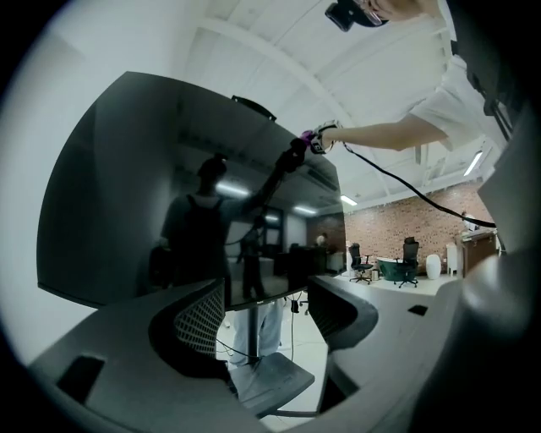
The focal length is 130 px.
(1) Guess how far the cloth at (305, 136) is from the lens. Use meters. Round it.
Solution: 0.56
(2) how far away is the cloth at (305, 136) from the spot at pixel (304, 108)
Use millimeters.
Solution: 1419
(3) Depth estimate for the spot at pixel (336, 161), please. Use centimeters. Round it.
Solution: 235
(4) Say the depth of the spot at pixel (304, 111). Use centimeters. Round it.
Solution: 146
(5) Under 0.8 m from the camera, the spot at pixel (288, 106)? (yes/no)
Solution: no
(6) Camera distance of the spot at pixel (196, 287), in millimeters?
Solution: 66
